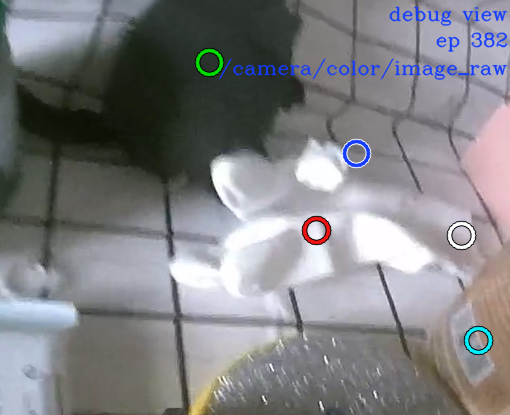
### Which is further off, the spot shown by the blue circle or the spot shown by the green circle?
The spot shown by the blue circle.

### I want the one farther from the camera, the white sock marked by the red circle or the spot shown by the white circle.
The spot shown by the white circle.

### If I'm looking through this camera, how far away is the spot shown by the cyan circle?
~19.7 cm.

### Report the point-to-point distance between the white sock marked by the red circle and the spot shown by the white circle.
~9.5 cm.

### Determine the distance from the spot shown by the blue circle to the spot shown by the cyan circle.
~14.4 cm.

